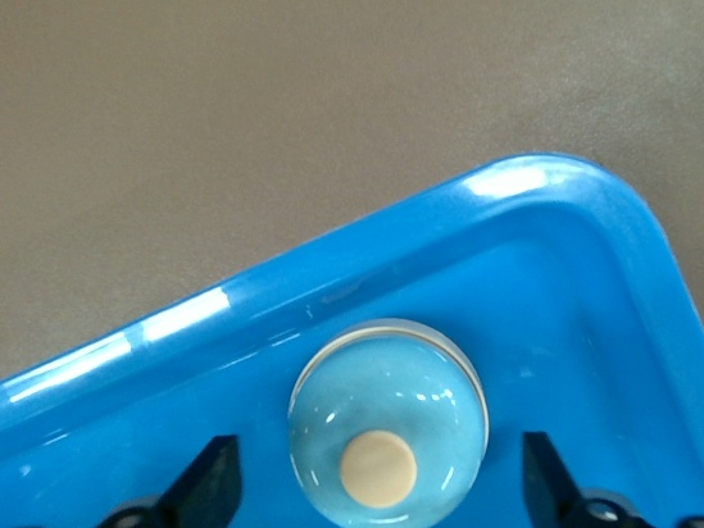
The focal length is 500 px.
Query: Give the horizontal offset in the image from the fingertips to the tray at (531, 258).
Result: For the tray at (531, 258): 49mm to the right.
